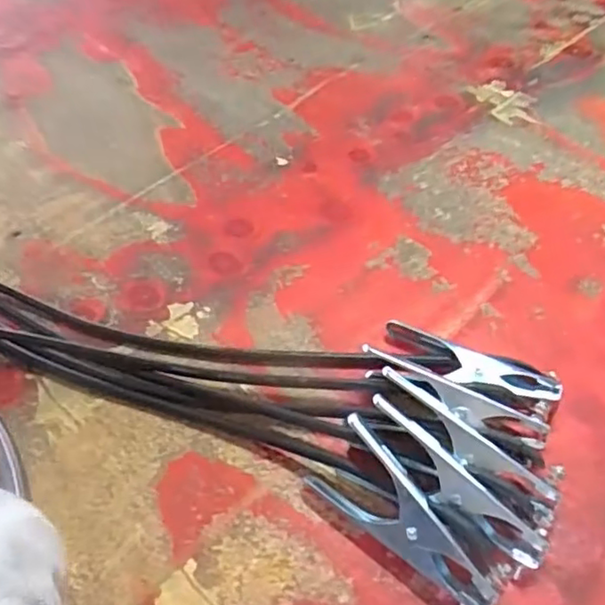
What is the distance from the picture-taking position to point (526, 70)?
77.5 cm

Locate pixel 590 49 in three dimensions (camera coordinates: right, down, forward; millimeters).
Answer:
(364, -319, 804)

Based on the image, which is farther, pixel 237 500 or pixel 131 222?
pixel 131 222

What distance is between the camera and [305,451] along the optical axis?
1.423 ft

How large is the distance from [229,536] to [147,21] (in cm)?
78.9

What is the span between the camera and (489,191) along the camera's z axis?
628mm

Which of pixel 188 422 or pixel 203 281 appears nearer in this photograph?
pixel 188 422

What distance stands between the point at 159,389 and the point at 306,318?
13.7cm

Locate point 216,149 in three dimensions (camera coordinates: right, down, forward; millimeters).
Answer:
(-97, -171, 706)

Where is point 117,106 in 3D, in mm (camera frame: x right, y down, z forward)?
(-227, -241, 773)

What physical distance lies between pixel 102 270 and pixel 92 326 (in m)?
0.07

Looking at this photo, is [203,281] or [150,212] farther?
[150,212]

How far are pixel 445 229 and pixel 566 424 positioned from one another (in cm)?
22.8

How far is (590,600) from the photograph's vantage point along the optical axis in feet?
1.19

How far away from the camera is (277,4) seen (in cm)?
96.0

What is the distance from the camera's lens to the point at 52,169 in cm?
69.5

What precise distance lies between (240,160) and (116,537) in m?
0.43

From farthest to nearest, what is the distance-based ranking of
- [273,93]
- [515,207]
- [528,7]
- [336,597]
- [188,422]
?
[528,7] > [273,93] > [515,207] > [188,422] > [336,597]

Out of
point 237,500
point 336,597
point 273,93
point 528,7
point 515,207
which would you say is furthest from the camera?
point 528,7

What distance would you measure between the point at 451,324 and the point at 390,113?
321mm

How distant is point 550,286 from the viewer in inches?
21.23

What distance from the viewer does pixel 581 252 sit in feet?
1.85

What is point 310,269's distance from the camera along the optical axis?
571 mm
